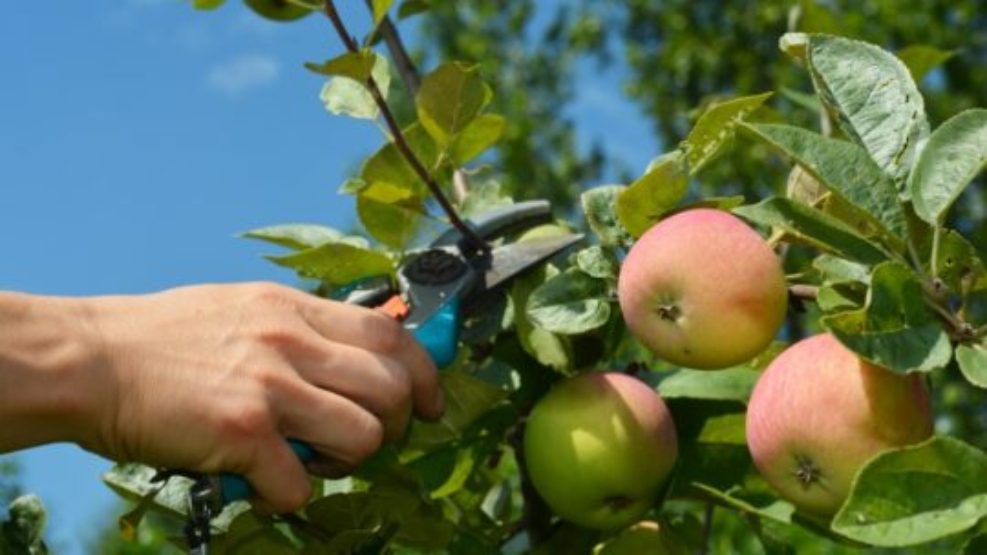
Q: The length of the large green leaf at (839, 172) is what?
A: 7.4 cm
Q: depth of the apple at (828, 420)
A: 87.5 cm
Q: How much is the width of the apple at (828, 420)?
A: 7.2 cm
